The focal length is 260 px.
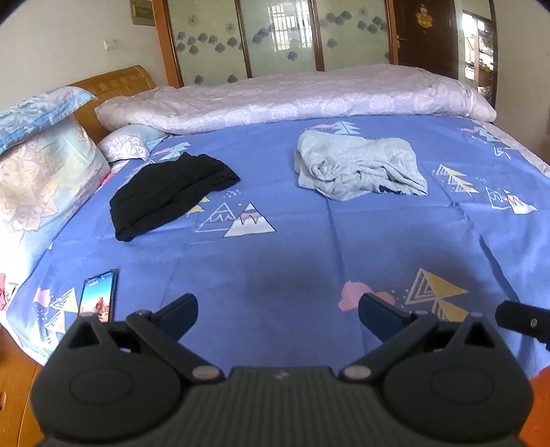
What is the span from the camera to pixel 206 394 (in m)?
0.050

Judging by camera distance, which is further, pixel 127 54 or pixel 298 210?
pixel 127 54

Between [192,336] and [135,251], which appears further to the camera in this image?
[135,251]

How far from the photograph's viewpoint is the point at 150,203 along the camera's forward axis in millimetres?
476

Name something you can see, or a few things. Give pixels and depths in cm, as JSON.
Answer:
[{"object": "folded black garment", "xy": [168, 196], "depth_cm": 49.4}, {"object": "rolled pink quilt", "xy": [292, 96], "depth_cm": 92.0}, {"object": "phone", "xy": [98, 297], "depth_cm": 31.6}, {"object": "blue patterned bed sheet", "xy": [292, 248], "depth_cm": 37.0}]

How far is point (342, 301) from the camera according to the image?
284mm

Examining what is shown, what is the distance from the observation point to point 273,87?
1152 mm

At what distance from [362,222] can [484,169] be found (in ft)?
1.404

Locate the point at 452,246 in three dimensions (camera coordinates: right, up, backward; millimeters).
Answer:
(254, -14, -320)

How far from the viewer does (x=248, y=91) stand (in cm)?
116.7

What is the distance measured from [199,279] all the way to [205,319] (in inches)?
2.87

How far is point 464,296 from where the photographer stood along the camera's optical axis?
0.250m

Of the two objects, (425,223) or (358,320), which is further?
(425,223)

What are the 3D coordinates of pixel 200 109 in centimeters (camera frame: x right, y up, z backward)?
(-36.7, 57.2, -101.7)

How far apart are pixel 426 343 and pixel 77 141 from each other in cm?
97.9

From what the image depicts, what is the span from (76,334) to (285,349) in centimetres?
21.3

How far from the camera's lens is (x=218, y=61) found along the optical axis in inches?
70.68

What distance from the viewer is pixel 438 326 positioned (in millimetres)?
79
